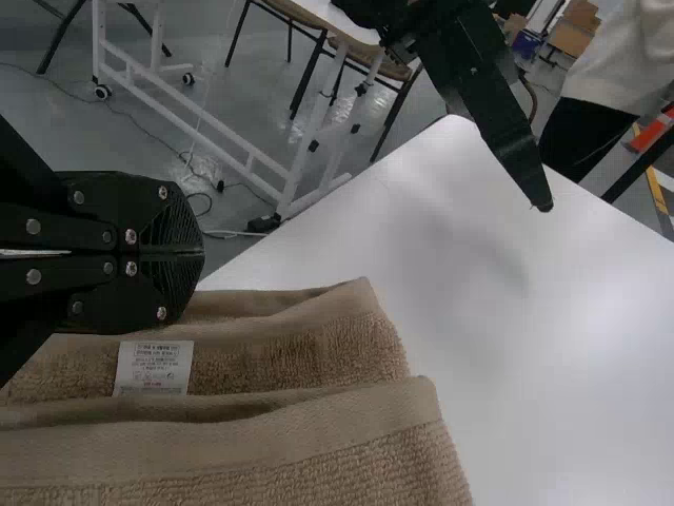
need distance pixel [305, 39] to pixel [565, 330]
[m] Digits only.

3.35

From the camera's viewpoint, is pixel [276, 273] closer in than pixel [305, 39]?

yep

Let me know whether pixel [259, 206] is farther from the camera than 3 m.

nope

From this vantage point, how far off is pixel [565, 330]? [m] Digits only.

0.34

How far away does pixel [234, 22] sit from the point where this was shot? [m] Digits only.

2.92

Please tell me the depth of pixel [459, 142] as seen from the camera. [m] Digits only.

0.55

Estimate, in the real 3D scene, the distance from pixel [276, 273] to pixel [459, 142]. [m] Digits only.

0.38

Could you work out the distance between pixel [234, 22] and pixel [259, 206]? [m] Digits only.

2.00

